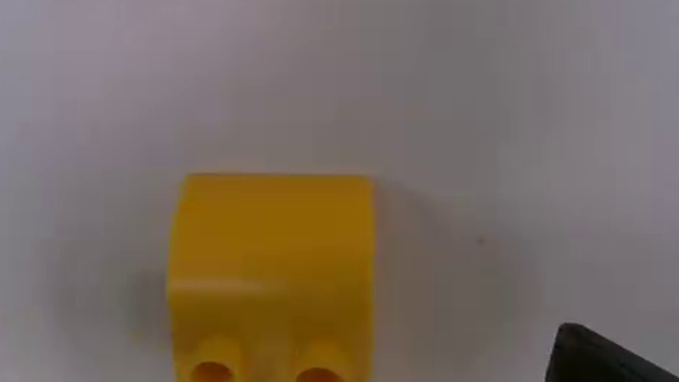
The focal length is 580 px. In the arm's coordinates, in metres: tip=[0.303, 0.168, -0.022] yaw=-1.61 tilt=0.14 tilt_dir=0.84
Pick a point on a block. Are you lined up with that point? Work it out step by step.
Block: at (272, 261)
Where the gripper would land: (270, 360)
Gap right in the image ≈ 0.001 m
Gap up in the image ≈ 0.022 m
Image right, in the arm's axes = (cos(yaw), sin(yaw)) = (cos(-1.61), sin(-1.61)) = (-0.039, -0.999)
Image up, in the arm's axes = (-sin(yaw), cos(yaw)) = (0.999, -0.039)
Move = gap right × image right + gap up × image up = 0.001 × (-0.039, -0.999) + 0.022 × (0.999, -0.039) = (0.022, -0.002) m
Goal = tip + move = (0.303, 0.168) + (0.022, -0.002) = (0.325, 0.166) m
Length of the move = √(0.022² + (-0.002)²) = 0.022 m
Lined up (within 0.02 m)? 0.022 ≥ 0.02, so no
